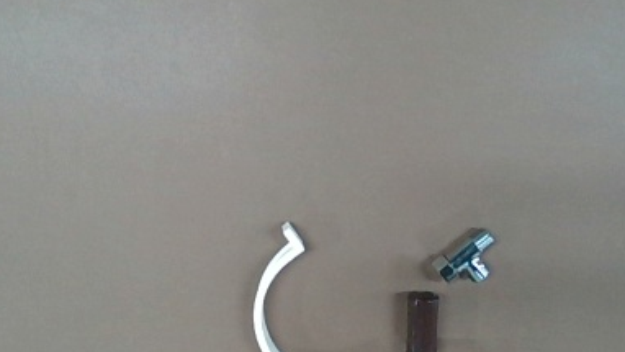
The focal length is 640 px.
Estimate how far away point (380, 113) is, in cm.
58.3
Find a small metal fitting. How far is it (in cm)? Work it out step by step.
Pixel: (460, 262)
Opposite edges: (445, 280), (495, 241)
Apparent size = √((495 - 445)² + (280 - 241)²) = 63 px
Real size ≈ 5.8 cm
Distance from the camera = focal length · real size / apparent size = 640 · 5.8 / 63 = 58.9 cm
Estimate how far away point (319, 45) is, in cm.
57.5
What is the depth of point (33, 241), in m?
0.61
